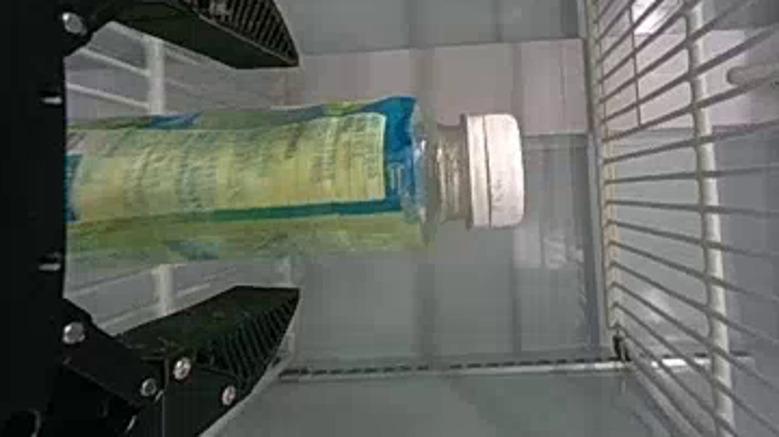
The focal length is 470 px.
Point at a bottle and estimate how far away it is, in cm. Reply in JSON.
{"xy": [342, 176], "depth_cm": 14.3}
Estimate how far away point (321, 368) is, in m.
0.391
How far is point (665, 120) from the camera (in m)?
0.272
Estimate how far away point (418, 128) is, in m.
0.154
